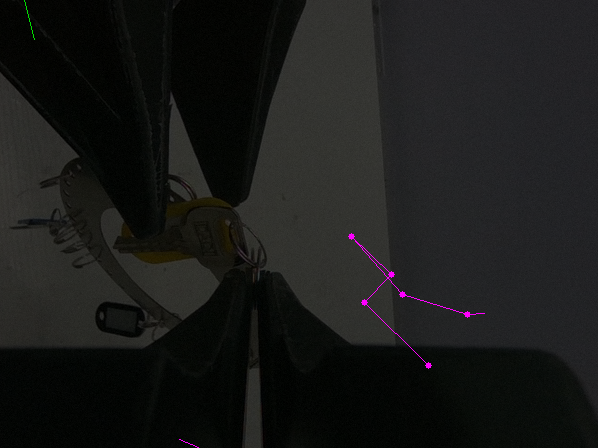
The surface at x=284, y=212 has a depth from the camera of 58.2 centimeters.
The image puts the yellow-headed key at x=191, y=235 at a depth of 14.2 centimeters.
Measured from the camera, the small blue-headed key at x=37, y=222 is 33.2 centimeters away.
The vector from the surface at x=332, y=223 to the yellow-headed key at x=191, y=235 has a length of 53.0 centimeters.
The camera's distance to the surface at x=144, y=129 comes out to 10.4 centimeters.
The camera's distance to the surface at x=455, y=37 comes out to 74.1 centimeters.
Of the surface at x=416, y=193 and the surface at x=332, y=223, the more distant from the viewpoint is the surface at x=416, y=193.
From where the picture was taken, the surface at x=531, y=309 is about 67.3 centimeters away.
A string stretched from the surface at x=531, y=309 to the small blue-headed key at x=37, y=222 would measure 69.8 centimeters.
